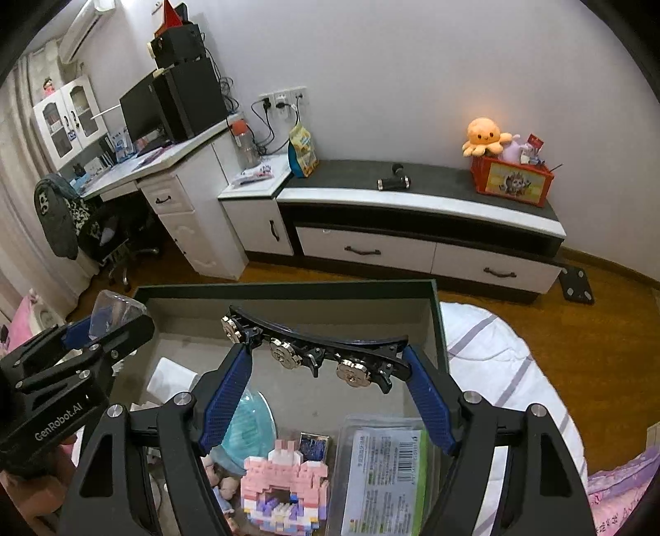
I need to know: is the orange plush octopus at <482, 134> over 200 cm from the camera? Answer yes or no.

No

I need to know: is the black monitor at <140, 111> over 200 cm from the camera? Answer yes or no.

No

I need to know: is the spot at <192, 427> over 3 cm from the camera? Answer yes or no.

Yes

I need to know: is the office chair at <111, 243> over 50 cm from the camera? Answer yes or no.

Yes

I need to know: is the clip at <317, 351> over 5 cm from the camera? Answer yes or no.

Yes

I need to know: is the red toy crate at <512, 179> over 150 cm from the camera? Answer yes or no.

No

